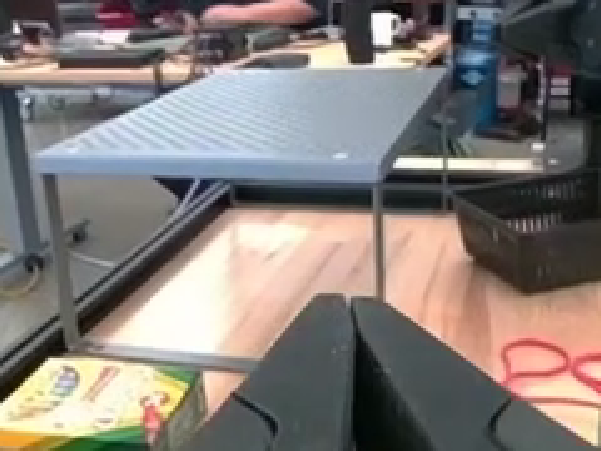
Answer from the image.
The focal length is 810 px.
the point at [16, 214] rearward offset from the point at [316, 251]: 2.1 m
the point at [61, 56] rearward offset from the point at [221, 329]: 1.7 m
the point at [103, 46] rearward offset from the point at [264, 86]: 1.7 m
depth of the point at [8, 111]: 2.6 m
